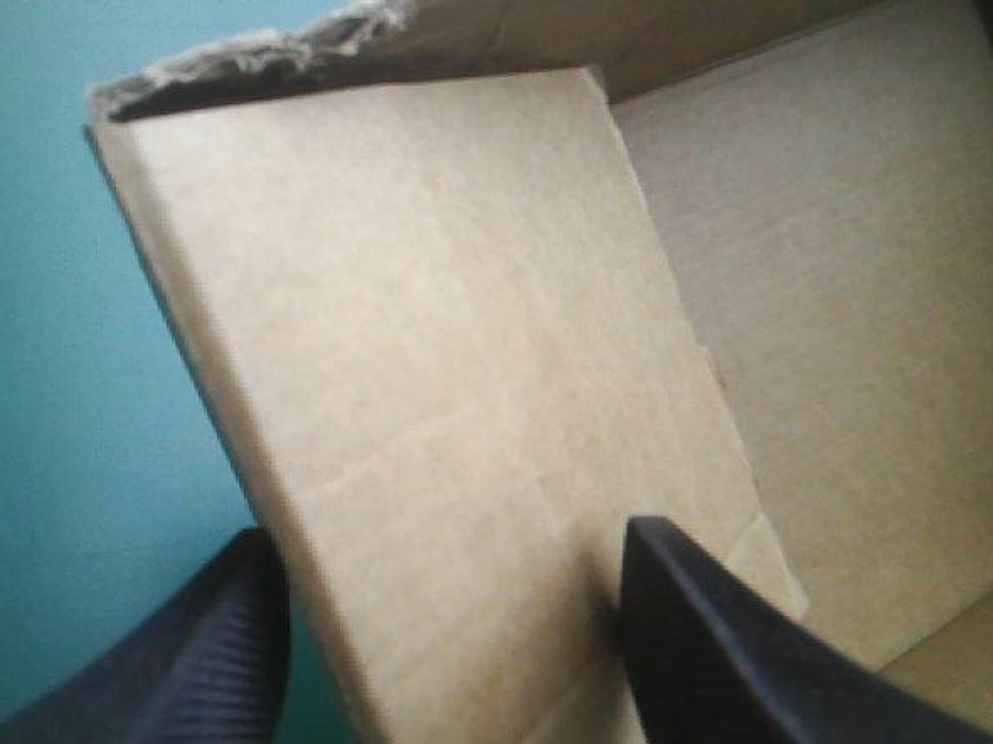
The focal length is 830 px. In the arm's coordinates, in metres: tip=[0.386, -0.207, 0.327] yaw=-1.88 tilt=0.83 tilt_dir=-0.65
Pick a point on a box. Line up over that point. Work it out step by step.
Box: pixel (475, 340)
Spot straight below the gripper: (459, 581)
Error right in the picture ~ -0.002 m
Error up in the picture ~ 0.032 m
Picture right, in the arm's axes = (cos(yaw), sin(yaw)) = (cos(-1.88), sin(-1.88)) = (-0.304, -0.953)
Picture up, in the arm's axes = (-sin(yaw), cos(yaw)) = (0.953, -0.304)
Move = error right * picture right + error up * picture up = -0.002 * (-0.304, -0.953) + 0.032 * (0.953, -0.304) = (0.031, -0.008) m
New position = tip + move = (0.386, -0.207) + (0.031, -0.008) = (0.417, -0.215) m
Length of the move = sqrt(0.031**2 + (-0.008)**2) = 0.032 m
Already lined up (within 0.02 m)? 0.032 >= 0.02, so no
